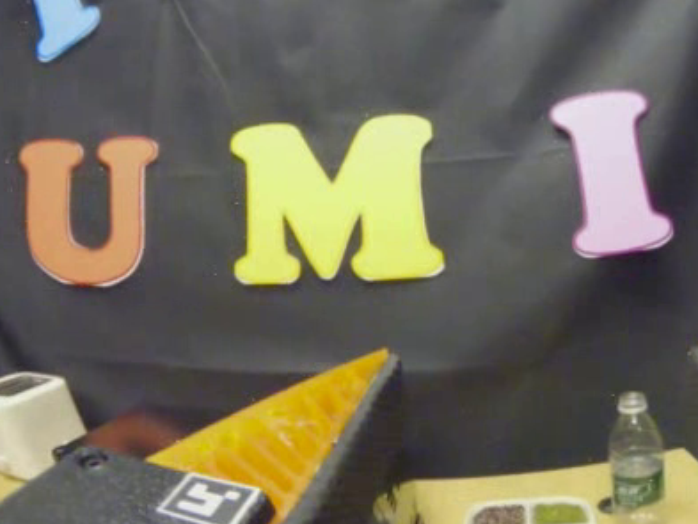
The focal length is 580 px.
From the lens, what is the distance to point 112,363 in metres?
0.995

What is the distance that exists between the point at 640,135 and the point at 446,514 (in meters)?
0.744

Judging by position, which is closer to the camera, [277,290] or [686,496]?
[686,496]

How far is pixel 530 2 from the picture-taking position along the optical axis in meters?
0.866

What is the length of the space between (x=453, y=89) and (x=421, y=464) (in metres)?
0.725

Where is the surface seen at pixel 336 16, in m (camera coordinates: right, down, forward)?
(-0.041, -0.487, 0.948)

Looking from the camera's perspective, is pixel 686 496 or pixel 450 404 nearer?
pixel 686 496

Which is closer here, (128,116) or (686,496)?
(686,496)

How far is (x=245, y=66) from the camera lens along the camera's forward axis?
0.983m

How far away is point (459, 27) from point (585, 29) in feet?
0.738

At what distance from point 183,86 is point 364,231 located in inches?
17.79

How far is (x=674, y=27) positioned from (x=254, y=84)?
2.513 ft

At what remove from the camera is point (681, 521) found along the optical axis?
22.14 inches

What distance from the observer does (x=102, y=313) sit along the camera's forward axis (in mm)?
1000

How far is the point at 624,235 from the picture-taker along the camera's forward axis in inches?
33.50

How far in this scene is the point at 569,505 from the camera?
2.208 feet

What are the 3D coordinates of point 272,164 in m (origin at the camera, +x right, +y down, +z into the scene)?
(-0.132, -0.179, 0.960)

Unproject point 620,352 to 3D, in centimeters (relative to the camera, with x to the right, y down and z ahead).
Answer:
(42.5, 18.5, 85.8)

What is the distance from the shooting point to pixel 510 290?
888 mm

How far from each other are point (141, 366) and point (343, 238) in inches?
18.30

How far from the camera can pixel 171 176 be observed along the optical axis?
0.999m
